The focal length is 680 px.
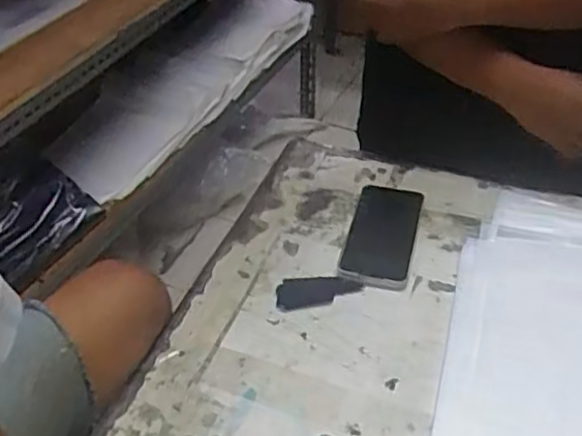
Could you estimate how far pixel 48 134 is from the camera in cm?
142.8

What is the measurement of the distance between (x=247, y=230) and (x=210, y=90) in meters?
0.90

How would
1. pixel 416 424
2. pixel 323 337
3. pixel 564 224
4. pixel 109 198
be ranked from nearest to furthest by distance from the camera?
pixel 416 424, pixel 323 337, pixel 564 224, pixel 109 198

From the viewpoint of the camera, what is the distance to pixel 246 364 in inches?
26.31

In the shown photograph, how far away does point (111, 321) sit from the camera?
2.165 ft

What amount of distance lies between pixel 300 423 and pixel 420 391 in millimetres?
118

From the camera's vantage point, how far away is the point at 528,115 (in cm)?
83.3

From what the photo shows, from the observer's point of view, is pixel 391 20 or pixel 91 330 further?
pixel 391 20

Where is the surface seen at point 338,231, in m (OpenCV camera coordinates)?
(0.056, 0.016, 0.798)

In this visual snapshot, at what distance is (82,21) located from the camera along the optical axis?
1.28 metres

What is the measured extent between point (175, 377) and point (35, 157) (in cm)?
87.0

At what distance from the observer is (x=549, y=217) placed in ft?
2.54

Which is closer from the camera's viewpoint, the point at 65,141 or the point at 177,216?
the point at 65,141

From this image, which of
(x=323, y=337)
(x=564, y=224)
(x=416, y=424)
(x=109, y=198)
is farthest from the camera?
(x=109, y=198)

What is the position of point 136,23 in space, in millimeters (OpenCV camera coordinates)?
(-289, -365, 1278)

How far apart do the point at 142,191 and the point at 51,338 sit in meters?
0.88

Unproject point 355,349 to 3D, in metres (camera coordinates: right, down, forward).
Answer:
(0.064, 0.131, 0.676)

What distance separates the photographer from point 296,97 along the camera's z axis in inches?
91.86

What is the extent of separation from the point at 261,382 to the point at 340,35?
6.734ft

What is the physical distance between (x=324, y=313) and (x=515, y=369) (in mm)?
194

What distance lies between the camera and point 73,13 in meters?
1.27

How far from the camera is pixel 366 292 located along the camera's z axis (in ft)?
2.40

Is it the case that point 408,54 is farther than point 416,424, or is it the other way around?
point 408,54
